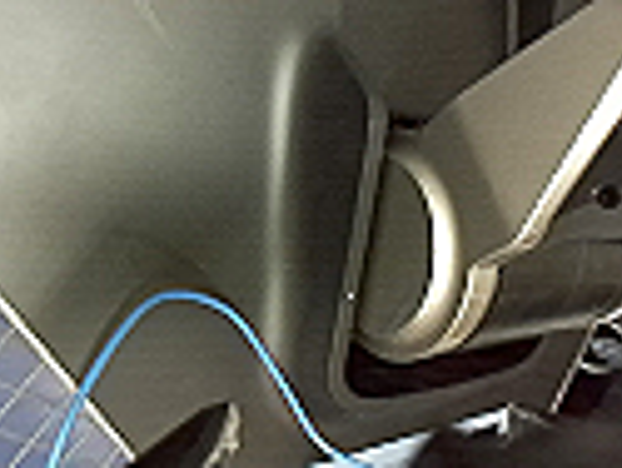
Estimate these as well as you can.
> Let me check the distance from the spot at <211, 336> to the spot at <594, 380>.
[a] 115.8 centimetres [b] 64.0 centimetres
a
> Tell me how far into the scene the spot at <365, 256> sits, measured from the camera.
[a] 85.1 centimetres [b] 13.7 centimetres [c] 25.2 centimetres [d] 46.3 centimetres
c
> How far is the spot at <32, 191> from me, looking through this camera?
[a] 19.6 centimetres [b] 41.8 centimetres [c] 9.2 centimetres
a
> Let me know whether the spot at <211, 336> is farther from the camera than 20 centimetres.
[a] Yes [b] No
a
